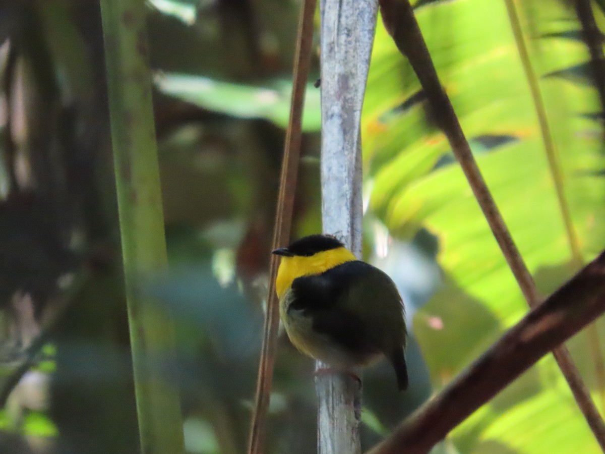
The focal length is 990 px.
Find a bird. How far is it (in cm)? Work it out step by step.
Position in the image: (340, 306)
Opposite edges: (282, 247), (406, 388)
Size in pixels = √((406 − 282)² + (388 − 247)²) = 188 px
True size ≈ 9.3 cm
Depth = focal length × true size ÷ size in pixels = 990 × 9.3 ÷ 188 = 49.0 cm
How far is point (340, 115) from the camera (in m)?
0.432
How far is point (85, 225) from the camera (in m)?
0.378
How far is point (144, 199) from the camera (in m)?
0.345
